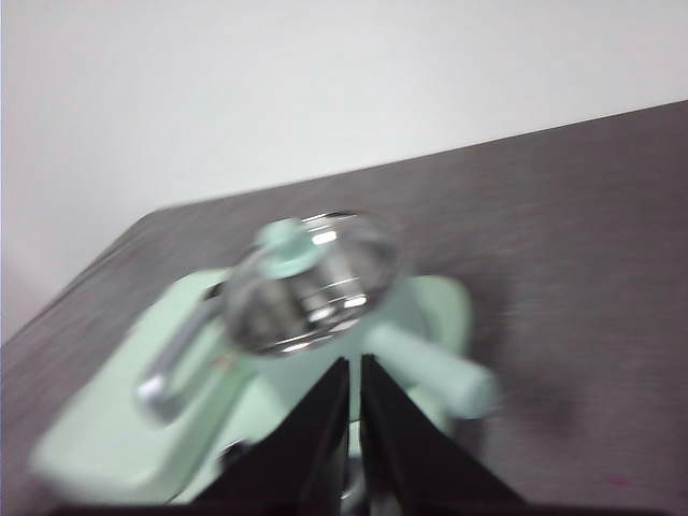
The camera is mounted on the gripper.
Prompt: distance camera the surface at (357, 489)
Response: Around 305 millimetres

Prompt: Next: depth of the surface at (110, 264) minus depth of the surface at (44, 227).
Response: Around -339 millimetres

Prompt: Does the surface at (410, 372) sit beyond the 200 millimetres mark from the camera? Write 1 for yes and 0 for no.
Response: 1

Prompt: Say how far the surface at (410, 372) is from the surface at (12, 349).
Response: Around 775 millimetres

